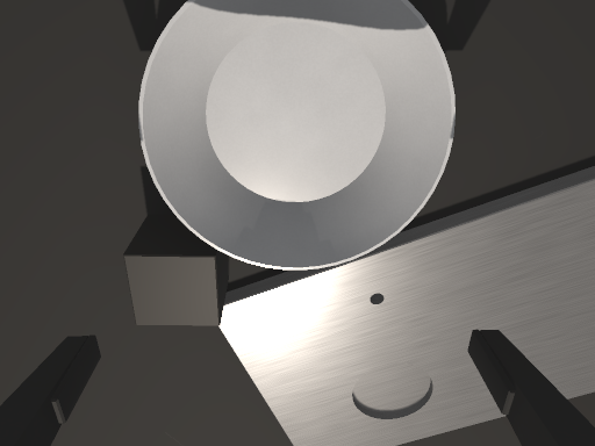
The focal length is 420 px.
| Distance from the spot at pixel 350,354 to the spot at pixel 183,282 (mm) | 102 |
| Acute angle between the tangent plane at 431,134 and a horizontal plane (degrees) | 58 |
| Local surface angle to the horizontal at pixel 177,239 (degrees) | 90 |
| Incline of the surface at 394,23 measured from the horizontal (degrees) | 57 |
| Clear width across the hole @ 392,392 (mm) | 45 |
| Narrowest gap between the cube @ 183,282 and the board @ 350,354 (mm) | 7 |
